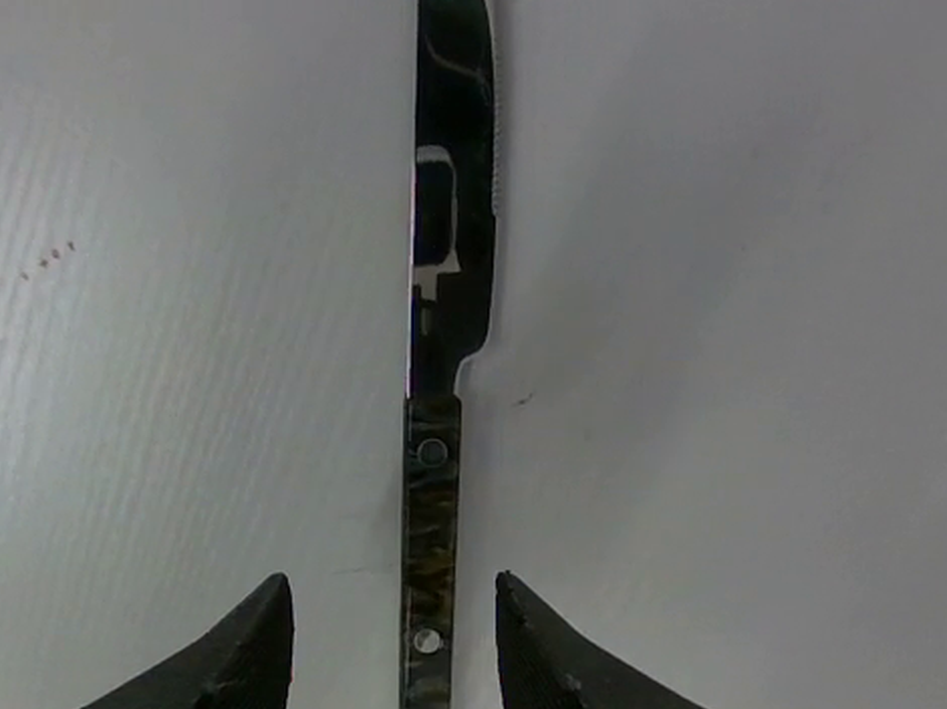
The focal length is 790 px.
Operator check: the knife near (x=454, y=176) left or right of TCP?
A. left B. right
B
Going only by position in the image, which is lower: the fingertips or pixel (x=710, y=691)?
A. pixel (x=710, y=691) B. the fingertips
A
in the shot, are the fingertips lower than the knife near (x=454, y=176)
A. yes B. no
A
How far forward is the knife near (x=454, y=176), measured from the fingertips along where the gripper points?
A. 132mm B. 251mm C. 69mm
C
